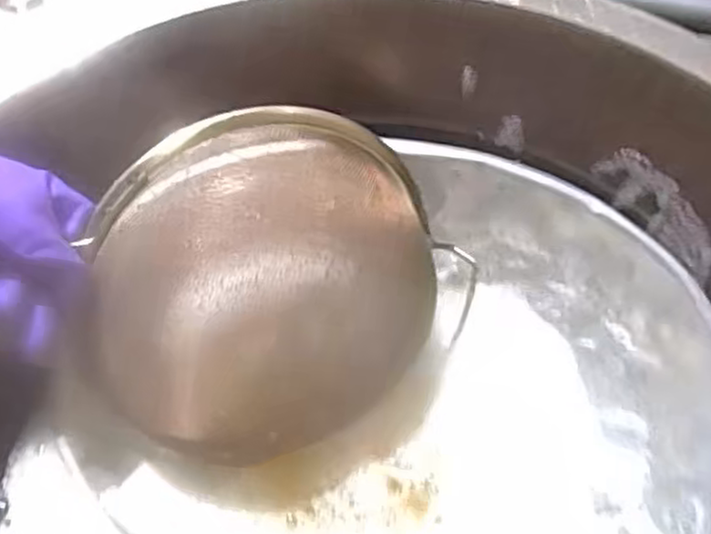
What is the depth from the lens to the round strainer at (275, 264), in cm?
52.5
